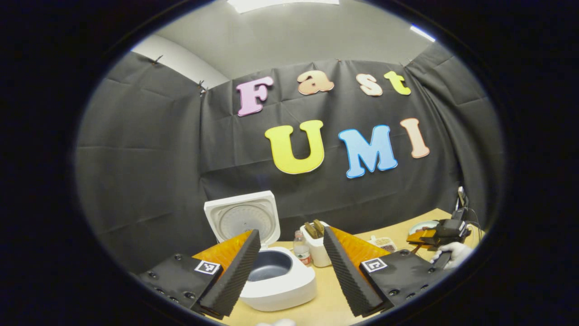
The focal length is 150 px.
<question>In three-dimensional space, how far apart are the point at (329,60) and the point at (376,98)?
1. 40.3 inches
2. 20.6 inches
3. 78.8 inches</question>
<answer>2. 20.6 inches</answer>
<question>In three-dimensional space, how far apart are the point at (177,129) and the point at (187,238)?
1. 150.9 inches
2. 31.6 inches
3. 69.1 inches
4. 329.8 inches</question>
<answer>2. 31.6 inches</answer>
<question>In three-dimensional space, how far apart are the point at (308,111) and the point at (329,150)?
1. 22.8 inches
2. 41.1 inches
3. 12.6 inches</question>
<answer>3. 12.6 inches</answer>
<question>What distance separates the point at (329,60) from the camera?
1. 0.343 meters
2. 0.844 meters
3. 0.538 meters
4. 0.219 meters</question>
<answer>2. 0.844 meters</answer>
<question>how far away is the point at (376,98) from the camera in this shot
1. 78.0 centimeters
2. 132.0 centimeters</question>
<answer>1. 78.0 centimeters</answer>
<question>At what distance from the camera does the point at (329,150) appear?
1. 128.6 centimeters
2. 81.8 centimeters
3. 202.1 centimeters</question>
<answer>2. 81.8 centimeters</answer>
